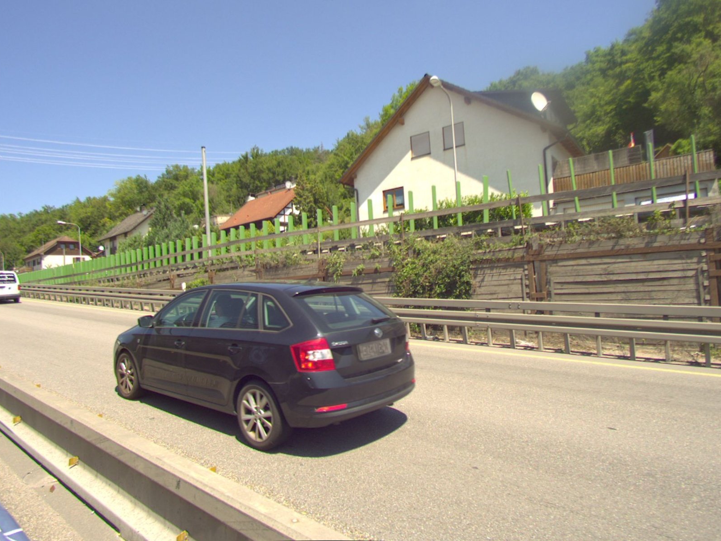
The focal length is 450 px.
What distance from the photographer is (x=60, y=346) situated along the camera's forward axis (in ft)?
32.3

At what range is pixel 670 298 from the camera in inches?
333

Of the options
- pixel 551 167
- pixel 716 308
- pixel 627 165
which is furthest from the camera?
pixel 551 167

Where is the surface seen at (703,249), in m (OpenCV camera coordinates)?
(5.94, -0.36, 8.20)

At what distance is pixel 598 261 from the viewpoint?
30.0 feet

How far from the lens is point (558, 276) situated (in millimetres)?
9637

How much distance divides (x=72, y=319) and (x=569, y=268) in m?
16.8

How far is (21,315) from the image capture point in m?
18.4

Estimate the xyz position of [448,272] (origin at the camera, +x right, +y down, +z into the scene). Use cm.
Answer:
(207, 4, 1083)

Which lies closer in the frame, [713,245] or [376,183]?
[713,245]

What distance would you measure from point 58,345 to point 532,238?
11.0 m

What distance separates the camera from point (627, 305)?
7.93 metres

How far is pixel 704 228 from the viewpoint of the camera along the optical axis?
8286 mm

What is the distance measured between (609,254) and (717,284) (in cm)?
168

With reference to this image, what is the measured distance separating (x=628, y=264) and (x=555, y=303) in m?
1.49

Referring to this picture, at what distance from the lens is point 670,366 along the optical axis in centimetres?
730

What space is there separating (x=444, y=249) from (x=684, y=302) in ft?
15.8

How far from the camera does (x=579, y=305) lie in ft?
27.7

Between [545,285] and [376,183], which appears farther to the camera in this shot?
[376,183]

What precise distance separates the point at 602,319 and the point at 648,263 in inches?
65.4

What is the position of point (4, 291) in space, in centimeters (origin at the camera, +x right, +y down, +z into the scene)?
(-1897, 112, 2287)

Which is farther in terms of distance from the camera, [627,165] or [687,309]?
[627,165]

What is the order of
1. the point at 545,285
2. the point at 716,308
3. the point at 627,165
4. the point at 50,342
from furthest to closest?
the point at 627,165 → the point at 50,342 → the point at 545,285 → the point at 716,308
